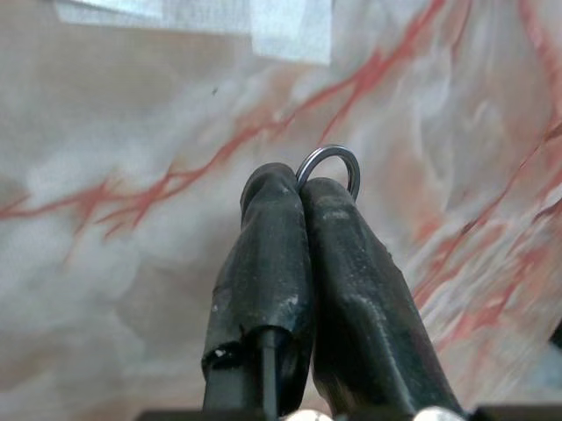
Question: How far away does the marble board seen at (132, 219) sit from the point where this was shot, in millimetres?
Answer: 138

Question: Tell me how far into the scene the spot at pixel (193, 103) sits, measured from the camera. Answer in millimetres.
Answer: 131

Question: which is deeper the spot at pixel (95, 257) or the spot at pixel (100, 56)
Answer: spot at pixel (95, 257)

Question: Give me the depth of the spot at pixel (464, 25). Answer in millimetres.
Answer: 168

Question: Kindly provide the distance between the spot at pixel (32, 406) and the marble board seen at (132, 219). Answer in millimetres.
Answer: 99

Question: Give me the range from the camera to the spot at pixel (218, 28). Answer in millimetres.
Answer: 124

Question: Compute the depth of the spot at pixel (398, 186) in camera coordinates. Answer in millimetres.
Answer: 198

